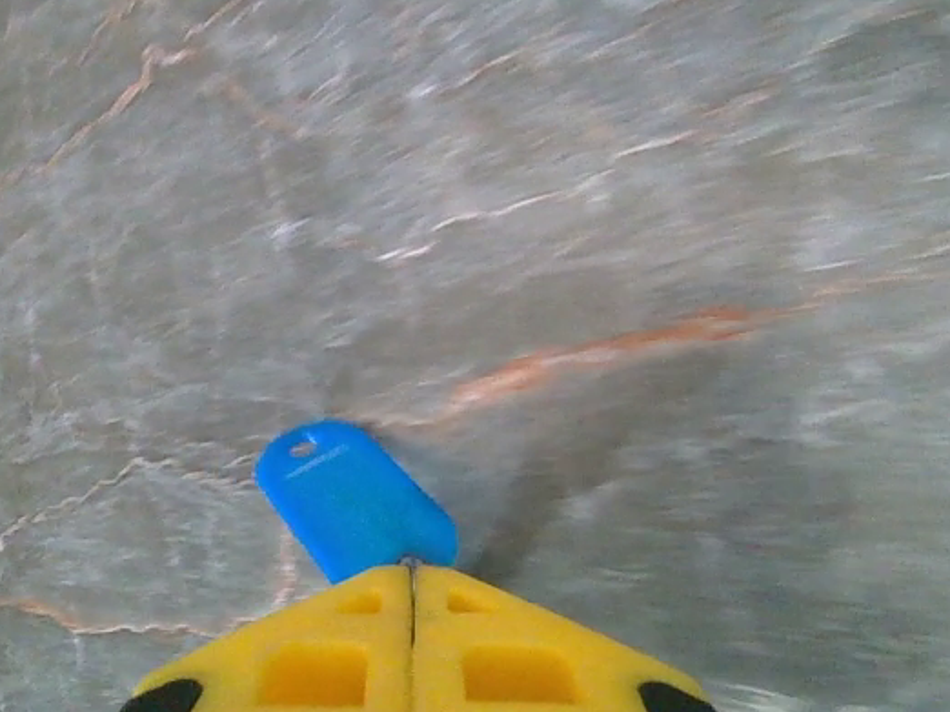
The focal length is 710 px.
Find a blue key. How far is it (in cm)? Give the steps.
Pixel: (355, 496)
Endpoints: (310, 553), (399, 467)
Size in the image = √((399 − 310)² + (553 − 467)²) = 124 px
True size ≈ 2.2 cm
Distance from the camera = focal length × true size / size in the image = 710 × 2.2 / 124 = 12.6 cm
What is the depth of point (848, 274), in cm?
11.0
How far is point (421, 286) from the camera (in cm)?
13.5
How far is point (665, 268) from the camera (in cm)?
12.0
